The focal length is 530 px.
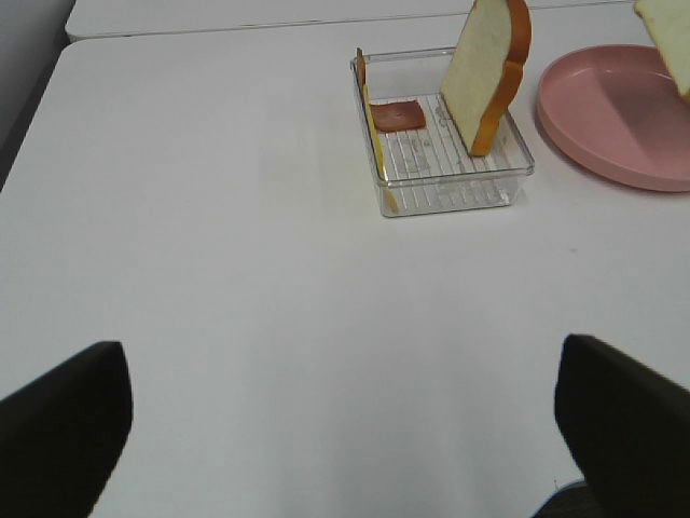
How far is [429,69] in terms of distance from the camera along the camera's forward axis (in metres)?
0.57

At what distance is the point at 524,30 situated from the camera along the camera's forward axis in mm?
435

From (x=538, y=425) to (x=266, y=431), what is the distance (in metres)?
0.18

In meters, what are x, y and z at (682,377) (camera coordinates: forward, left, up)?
(0.373, -0.236, -0.098)

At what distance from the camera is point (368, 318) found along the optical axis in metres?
0.41

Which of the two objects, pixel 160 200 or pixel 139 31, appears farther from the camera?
pixel 139 31

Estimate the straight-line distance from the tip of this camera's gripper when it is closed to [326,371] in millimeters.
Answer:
266

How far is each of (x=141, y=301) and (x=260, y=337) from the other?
10.1 centimetres

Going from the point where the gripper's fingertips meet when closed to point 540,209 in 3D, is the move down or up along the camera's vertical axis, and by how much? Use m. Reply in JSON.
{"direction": "up", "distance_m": 0.054}

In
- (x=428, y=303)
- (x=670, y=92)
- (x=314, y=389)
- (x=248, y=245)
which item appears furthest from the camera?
(x=670, y=92)

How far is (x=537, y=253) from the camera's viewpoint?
17.55 inches

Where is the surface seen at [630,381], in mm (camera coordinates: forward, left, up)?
(95, -51, -26)

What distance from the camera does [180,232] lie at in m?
0.47

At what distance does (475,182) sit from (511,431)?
0.660ft

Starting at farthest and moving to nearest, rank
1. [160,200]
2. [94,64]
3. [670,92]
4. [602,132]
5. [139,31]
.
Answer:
1. [139,31]
2. [94,64]
3. [670,92]
4. [602,132]
5. [160,200]

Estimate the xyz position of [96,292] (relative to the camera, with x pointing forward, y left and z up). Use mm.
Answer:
(425, 195, -46)

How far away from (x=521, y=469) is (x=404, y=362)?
9.9 centimetres

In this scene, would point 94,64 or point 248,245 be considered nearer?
point 248,245

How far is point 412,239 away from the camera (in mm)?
458

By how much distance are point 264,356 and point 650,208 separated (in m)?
0.36

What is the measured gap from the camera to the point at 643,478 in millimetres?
92

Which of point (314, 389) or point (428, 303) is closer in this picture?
point (314, 389)

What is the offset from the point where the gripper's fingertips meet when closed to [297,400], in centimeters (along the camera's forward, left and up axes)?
(24.4, 3.1, -8.1)

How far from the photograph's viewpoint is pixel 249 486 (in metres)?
0.33

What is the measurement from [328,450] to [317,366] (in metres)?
0.06

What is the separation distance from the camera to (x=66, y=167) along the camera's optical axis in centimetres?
51.9

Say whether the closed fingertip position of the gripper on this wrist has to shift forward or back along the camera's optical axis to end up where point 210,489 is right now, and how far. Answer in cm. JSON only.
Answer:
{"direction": "forward", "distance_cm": 20.9}
